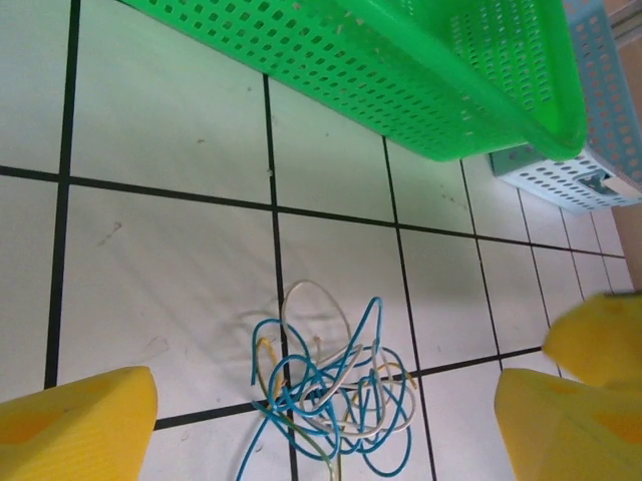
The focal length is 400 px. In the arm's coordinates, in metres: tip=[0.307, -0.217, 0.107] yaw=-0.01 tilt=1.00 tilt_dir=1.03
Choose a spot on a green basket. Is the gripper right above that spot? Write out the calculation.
Green basket: pixel (457, 79)
Where the gripper would land: (178, 385)
Offset right in the image ≈ 0.078 m
Offset up in the image ≈ 0.134 m
Image right, in the arm's axes = (cos(yaw), sin(yaw)) = (cos(-0.01), sin(-0.01)) = (1.000, -0.010)
Image up, in the arm's axes = (-sin(yaw), cos(yaw)) = (0.010, 1.000)
Move = offset right × image right + offset up × image up = 0.078 × (1.000, -0.010) + 0.134 × (0.010, 1.000) = (0.079, 0.133) m
Goal = tip + move = (0.307, -0.217) + (0.079, 0.133) = (0.386, -0.084) m
Length of the move = √(0.079² + 0.133²) = 0.155 m
Lined up (within 0.02 m)? 0.155 ≥ 0.02, so no
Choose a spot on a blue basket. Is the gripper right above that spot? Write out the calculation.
Blue basket: pixel (574, 184)
Where the gripper would land: (178, 385)
Offset right in the image ≈ 0.354 m
Offset up in the image ≈ 0.191 m
Image right, in the arm's axes = (cos(yaw), sin(yaw)) = (cos(-0.01), sin(-0.01)) = (1.000, -0.010)
Image up, in the arm's axes = (-sin(yaw), cos(yaw)) = (0.010, 1.000)
Move = offset right × image right + offset up × image up = 0.354 × (1.000, -0.010) + 0.191 × (0.010, 1.000) = (0.356, 0.187) m
Goal = tip + move = (0.307, -0.217) + (0.356, 0.187) = (0.663, -0.030) m
Length of the move = √(0.356² + 0.187²) = 0.402 m
Lined up (within 0.02 m)? 0.402 ≥ 0.02, so no
